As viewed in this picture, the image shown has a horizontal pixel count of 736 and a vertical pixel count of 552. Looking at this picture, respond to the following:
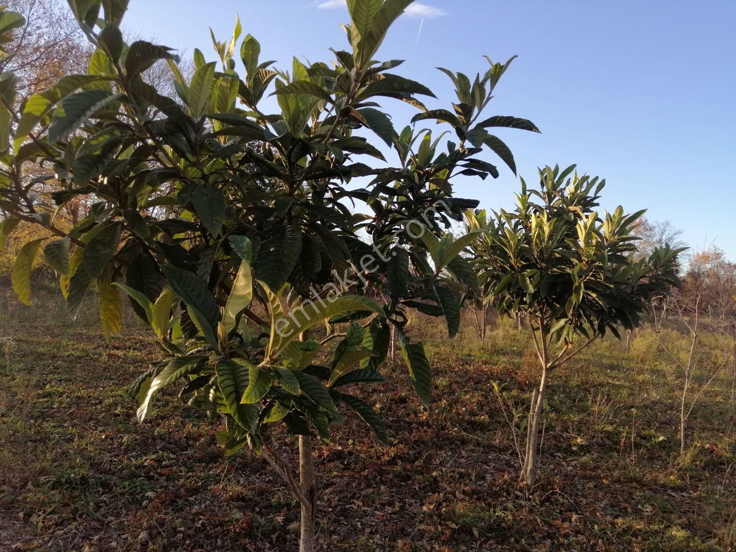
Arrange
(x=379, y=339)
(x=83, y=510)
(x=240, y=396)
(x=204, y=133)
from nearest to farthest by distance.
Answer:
(x=240, y=396) < (x=204, y=133) < (x=379, y=339) < (x=83, y=510)

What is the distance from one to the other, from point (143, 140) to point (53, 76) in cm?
1367

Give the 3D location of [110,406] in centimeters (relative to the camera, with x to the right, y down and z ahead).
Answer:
(-282, 143, 469)

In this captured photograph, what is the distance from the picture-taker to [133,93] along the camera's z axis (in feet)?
3.73

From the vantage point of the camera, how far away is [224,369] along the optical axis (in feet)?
3.14

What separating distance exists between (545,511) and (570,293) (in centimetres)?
181

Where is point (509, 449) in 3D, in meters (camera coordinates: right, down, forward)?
(1.54, 1.89, 4.63)

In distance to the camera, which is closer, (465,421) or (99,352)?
(465,421)

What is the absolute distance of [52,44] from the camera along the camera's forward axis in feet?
38.1

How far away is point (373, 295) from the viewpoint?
2.53 metres

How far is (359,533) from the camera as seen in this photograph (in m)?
3.08

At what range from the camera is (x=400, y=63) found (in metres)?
1.16

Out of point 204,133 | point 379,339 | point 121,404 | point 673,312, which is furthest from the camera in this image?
point 673,312

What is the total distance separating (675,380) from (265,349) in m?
8.95

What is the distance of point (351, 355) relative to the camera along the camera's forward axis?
1.21 metres

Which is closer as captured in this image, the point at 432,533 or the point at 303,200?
the point at 303,200

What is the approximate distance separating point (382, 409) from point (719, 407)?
18.1 ft

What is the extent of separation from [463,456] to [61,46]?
14822mm

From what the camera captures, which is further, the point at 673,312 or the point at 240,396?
the point at 673,312

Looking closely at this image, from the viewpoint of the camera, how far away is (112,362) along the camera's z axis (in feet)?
20.3

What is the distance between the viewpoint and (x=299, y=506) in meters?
3.34

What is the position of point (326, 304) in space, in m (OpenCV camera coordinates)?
(-0.09, 0.06, 0.92)

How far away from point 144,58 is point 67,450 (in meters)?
3.93
